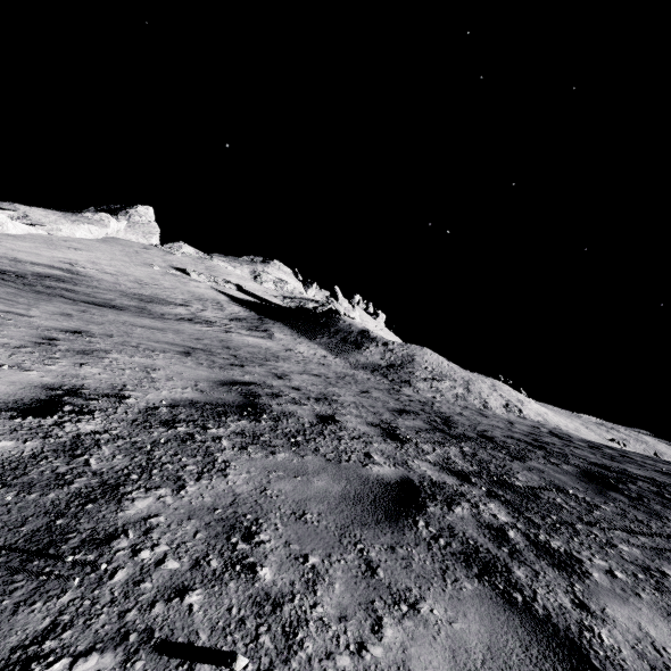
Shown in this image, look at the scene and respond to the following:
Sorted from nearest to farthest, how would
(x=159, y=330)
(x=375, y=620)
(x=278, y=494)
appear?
(x=375, y=620) < (x=278, y=494) < (x=159, y=330)

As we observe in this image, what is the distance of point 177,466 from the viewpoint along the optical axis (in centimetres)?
269

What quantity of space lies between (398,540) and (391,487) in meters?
0.87

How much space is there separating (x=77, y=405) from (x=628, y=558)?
4.75 meters

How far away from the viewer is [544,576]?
2.31m

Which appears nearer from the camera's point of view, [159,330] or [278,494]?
[278,494]

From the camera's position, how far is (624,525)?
355cm

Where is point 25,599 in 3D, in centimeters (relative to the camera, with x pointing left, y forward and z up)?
(111, 137, -95)

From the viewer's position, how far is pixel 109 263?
28.5m

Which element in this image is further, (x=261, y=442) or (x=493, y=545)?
(x=261, y=442)

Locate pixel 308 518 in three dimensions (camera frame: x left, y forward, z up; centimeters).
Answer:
(17, 237, -117)

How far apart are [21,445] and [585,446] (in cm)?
1319

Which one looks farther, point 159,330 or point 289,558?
point 159,330

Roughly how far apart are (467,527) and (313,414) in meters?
2.99

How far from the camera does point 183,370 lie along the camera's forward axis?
6094 mm

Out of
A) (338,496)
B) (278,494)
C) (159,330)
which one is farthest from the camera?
(159,330)

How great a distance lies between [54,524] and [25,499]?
0.30m

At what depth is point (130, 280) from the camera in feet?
86.4

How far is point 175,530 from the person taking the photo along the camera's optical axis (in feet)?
6.41

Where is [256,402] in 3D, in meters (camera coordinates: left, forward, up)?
(1.13, 5.30, -0.96)

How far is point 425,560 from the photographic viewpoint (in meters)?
2.18

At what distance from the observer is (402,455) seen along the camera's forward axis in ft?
14.5

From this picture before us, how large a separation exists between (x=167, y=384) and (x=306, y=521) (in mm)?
3368
